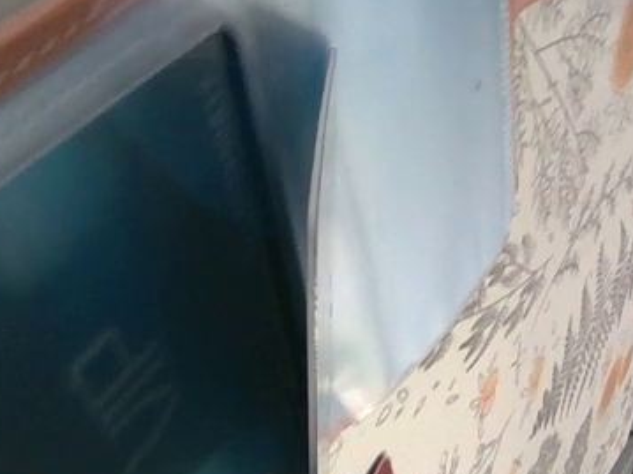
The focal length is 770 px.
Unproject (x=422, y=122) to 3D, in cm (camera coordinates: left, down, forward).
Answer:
(-2.0, -2.1, 14.3)

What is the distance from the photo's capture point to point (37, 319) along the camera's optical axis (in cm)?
8.0

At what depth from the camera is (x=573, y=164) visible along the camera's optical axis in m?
0.258

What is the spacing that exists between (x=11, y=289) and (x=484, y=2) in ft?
0.373

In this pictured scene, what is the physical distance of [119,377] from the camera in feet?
0.300

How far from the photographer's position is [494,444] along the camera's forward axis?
270 millimetres

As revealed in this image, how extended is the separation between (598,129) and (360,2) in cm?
18.4

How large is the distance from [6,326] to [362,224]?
0.228 feet

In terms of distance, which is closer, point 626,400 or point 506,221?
point 506,221

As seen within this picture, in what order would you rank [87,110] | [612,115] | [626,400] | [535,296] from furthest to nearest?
[626,400] > [612,115] > [535,296] > [87,110]

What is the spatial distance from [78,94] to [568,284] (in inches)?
9.94

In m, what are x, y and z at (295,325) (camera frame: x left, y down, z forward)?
(0.003, 0.014, 0.118)

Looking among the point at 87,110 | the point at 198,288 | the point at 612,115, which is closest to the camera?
the point at 87,110

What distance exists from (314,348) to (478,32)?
7.7cm

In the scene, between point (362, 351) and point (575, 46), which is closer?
point (362, 351)

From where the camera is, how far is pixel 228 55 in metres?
0.095

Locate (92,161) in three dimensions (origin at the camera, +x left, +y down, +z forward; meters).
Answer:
(0.024, -0.008, 0.081)

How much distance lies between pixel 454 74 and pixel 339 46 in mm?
43

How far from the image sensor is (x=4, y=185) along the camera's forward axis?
0.073m

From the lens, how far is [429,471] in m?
0.218

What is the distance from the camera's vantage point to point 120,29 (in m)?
0.081

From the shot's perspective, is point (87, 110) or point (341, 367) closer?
point (87, 110)

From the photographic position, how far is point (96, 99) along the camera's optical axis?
8.0 centimetres
